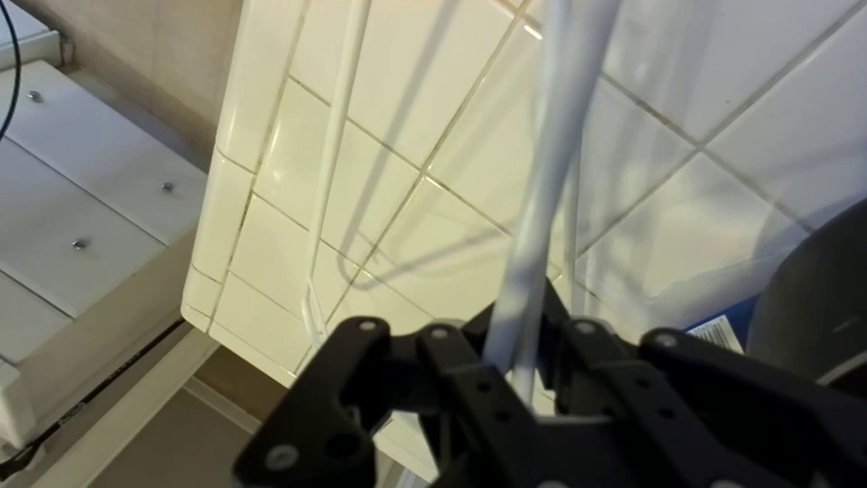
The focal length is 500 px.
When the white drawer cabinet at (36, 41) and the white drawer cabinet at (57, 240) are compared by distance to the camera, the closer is the white drawer cabinet at (57, 240).
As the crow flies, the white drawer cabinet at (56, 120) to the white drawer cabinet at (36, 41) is 11.8in.
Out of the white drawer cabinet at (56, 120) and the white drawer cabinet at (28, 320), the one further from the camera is the white drawer cabinet at (56, 120).
